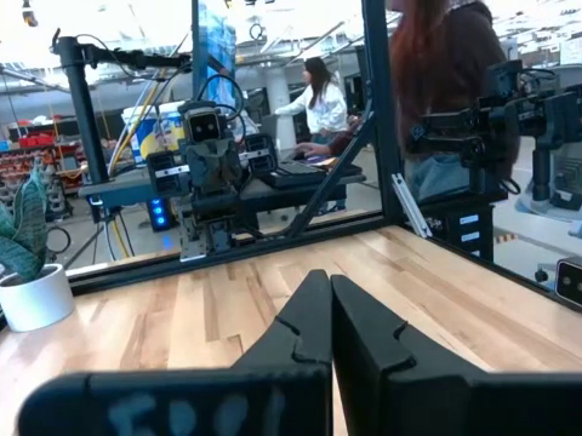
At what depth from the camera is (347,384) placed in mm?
83

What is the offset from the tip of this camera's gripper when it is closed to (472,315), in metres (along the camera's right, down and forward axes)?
(0.223, 0.106, 0.393)

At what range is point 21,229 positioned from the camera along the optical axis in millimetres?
664

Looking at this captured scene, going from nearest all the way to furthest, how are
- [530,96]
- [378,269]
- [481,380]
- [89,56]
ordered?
[481,380]
[378,269]
[530,96]
[89,56]

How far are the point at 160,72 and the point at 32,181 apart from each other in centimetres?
84.6

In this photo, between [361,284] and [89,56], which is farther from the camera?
[89,56]

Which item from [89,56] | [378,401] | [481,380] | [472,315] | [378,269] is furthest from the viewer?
[89,56]

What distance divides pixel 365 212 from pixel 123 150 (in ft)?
3.327

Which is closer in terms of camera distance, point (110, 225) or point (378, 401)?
point (378, 401)

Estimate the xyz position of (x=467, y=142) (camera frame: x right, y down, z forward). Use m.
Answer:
(0.415, -0.178, 0.915)

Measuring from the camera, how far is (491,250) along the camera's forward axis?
0.949m

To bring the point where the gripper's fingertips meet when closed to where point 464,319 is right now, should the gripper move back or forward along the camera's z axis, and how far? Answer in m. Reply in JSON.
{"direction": "forward", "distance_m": 0.387}

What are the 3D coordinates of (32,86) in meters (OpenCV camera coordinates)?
(-2.857, -1.452, 4.359)

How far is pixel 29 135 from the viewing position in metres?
4.323

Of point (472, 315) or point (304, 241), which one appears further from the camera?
point (304, 241)

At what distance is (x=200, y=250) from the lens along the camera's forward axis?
0.855 metres

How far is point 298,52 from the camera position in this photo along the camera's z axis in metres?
4.489

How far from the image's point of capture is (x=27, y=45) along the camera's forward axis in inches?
166.61

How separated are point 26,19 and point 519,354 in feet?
17.353

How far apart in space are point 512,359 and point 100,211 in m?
1.284

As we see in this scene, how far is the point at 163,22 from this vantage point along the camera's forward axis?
4.402 m

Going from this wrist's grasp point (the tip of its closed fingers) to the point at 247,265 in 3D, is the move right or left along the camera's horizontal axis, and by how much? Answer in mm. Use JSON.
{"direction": "left", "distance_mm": 102}

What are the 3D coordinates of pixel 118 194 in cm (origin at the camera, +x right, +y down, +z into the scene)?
(-54.7, -7.5, 125.0)

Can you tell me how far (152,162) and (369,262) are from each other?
0.440 m

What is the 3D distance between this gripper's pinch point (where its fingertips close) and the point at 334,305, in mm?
24

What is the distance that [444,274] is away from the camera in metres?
0.626

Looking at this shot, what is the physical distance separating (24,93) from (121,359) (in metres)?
4.914
